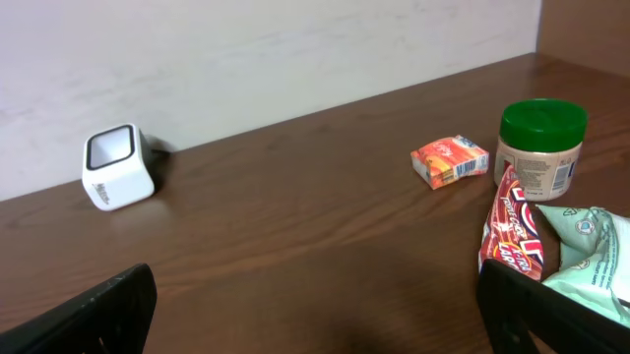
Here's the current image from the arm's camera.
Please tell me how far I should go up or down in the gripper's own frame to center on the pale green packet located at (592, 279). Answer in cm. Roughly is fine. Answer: The up/down move of the end effector in its own frame that lines it up with the pale green packet located at (592, 279) is 8 centimetres down.
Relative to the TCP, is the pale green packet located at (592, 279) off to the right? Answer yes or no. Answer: yes
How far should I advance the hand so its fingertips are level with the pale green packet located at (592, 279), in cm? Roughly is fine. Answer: The pale green packet located at (592, 279) is 9 centimetres ahead.
